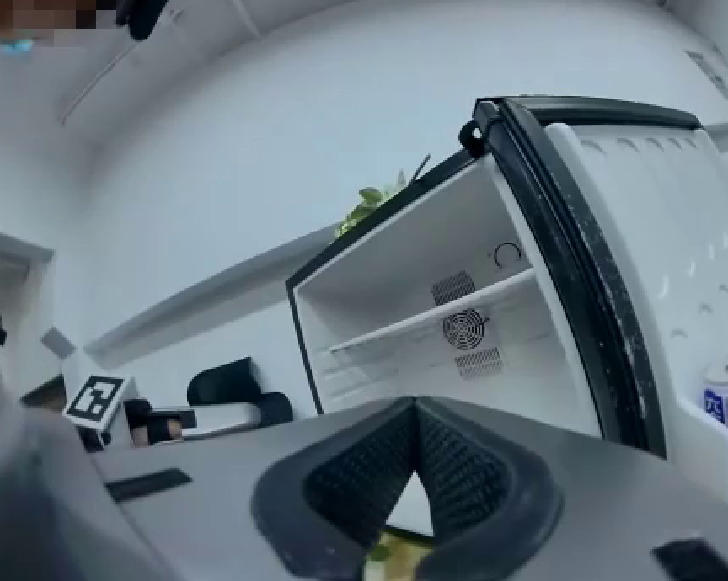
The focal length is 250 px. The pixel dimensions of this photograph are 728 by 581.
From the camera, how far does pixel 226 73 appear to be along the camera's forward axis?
1185 mm

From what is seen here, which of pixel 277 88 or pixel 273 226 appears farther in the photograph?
pixel 277 88

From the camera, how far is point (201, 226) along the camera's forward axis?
98.4cm

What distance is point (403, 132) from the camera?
843 mm

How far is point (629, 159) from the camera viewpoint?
13.5cm

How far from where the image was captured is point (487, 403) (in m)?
0.403

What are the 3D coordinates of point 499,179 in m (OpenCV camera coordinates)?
(0.119, -0.100, 0.192)

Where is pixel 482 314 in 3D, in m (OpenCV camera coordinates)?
(0.201, 0.044, 0.402)

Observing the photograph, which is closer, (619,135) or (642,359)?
(642,359)

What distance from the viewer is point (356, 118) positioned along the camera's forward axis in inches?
35.45

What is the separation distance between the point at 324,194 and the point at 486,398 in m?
0.793

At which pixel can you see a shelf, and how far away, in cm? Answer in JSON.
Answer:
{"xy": [435, 310], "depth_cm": 29.7}

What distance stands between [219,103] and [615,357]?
1.738m

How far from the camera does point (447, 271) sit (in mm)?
448

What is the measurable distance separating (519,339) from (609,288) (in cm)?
28.3

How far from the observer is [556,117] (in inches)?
5.46

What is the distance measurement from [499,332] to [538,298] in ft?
0.288

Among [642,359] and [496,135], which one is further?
[496,135]
